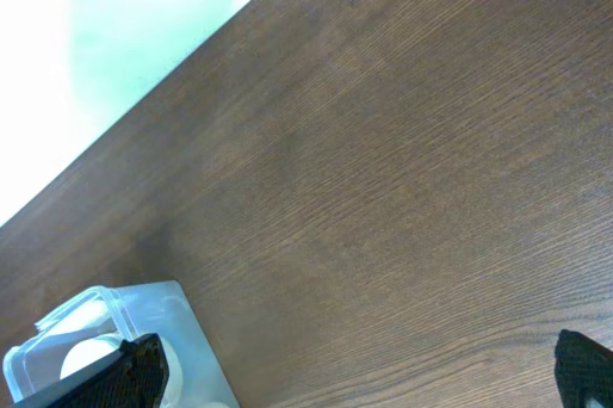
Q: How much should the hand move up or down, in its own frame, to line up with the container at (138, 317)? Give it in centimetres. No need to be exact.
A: You'd move 17 centimetres down.
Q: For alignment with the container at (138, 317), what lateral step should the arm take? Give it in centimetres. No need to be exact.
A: 21 centimetres left, more or less.
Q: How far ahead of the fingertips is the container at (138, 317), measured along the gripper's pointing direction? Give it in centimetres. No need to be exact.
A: 22 centimetres along the approach axis.
